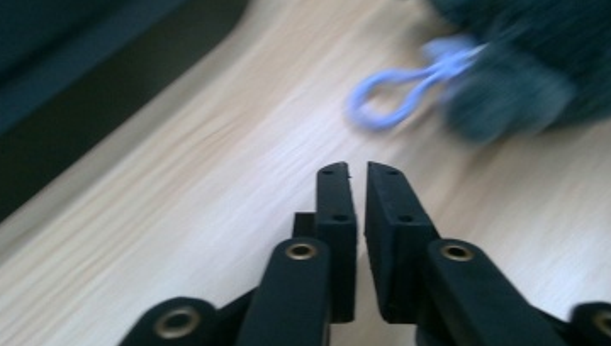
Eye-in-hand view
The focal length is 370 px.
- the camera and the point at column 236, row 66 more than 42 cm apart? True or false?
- False
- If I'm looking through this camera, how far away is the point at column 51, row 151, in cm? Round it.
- 14 cm
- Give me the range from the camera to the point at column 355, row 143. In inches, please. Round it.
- 6 in
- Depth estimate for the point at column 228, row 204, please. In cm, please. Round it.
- 14 cm
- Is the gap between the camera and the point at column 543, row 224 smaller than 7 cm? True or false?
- False
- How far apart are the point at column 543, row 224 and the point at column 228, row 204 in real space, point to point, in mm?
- 112 mm
